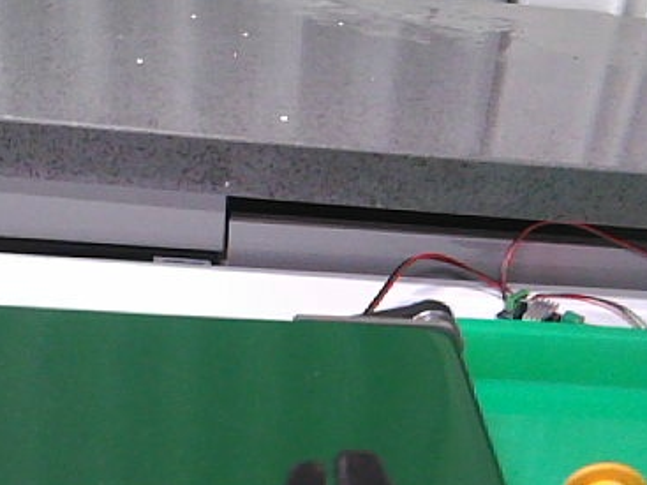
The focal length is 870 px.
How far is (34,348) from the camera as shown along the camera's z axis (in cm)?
36.0

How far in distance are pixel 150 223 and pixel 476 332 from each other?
22.9 cm

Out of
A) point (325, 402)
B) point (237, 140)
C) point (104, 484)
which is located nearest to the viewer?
point (104, 484)

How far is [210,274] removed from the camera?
0.570 metres

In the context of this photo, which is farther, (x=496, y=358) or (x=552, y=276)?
(x=552, y=276)

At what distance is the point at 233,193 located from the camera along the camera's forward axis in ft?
1.801

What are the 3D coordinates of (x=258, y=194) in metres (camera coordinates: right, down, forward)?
(-0.041, -0.030, 0.550)

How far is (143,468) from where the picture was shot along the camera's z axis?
11.84 inches

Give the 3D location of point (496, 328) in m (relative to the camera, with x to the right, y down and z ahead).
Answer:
(0.096, 0.048, 0.480)

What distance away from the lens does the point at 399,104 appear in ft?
2.088

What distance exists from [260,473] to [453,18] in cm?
75.9

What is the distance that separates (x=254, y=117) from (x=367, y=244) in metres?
0.113

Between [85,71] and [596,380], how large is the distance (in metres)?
0.408

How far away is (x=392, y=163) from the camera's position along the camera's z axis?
21.42 inches

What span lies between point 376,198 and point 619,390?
18.6 centimetres

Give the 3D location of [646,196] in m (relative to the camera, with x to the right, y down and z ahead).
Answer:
(0.207, -0.029, 0.561)

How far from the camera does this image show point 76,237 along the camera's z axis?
1.888 ft

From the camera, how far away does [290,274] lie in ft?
1.906

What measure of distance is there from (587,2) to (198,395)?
3.069 feet

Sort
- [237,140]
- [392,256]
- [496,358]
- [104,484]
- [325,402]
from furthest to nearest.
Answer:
[392,256] → [237,140] → [496,358] → [325,402] → [104,484]

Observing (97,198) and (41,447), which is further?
(97,198)

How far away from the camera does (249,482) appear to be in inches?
11.79
